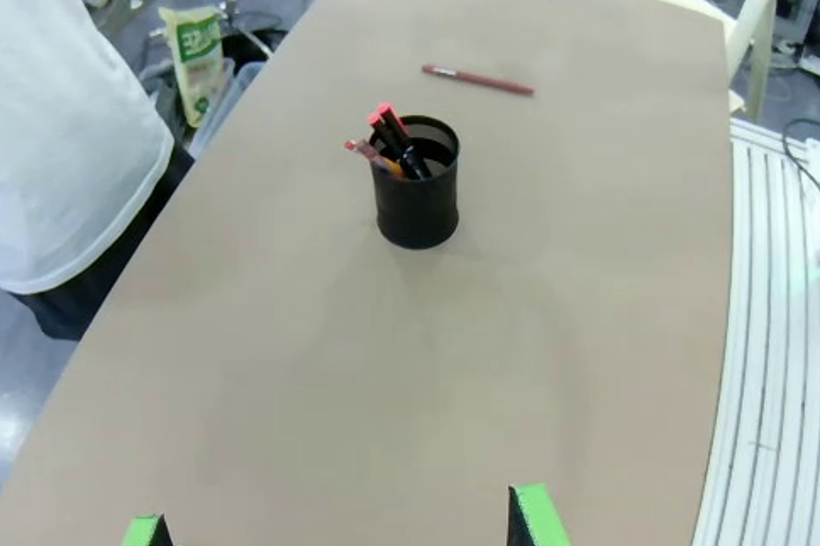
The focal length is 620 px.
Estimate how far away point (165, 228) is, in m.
0.658
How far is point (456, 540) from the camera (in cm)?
46.3
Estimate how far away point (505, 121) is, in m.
0.655
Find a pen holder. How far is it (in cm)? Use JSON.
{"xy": [417, 209], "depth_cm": 54.1}
